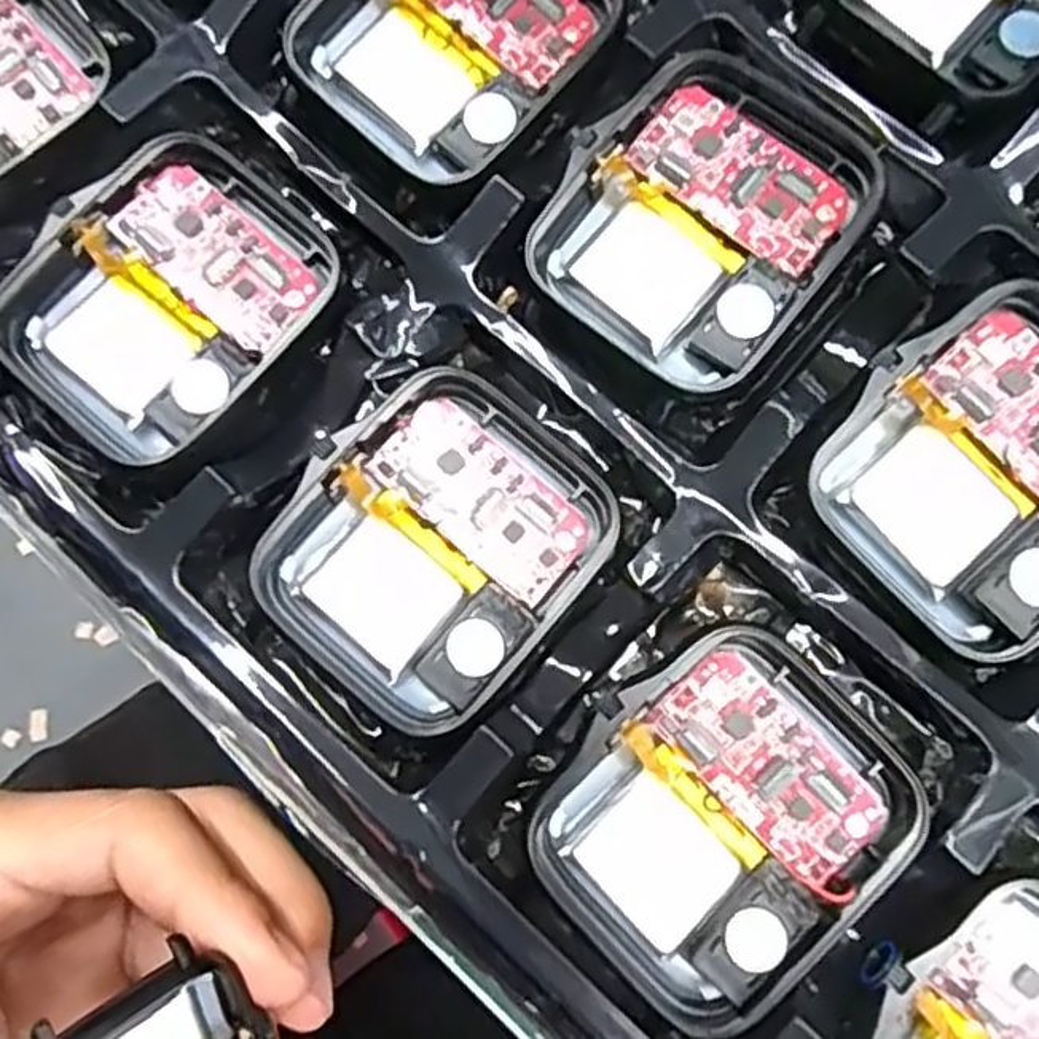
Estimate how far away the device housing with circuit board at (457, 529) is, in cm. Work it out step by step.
Endpoints: (538, 421), (323, 669)
Real size ≈ 4.4 cm
Size in pixels = sqrt((538 - 323)^2 + (669 - 421)^2) = 328 px
Focal length ≈ 950 px
Distance from the camera = focal length * real size / size in pixels = 950 * 4.4 / 328 = 12.7 cm
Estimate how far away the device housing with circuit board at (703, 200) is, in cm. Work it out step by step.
Endpoints: (797, 95), (610, 344)
Real size ≈ 4.3 cm
Size in pixels = sqrt((797 - 610)^2 + (344 - 95)^2) = 311 px
Distance from the camera = focal length * real size / size in pixels = 950 * 4.3 / 311 = 13.1 cm
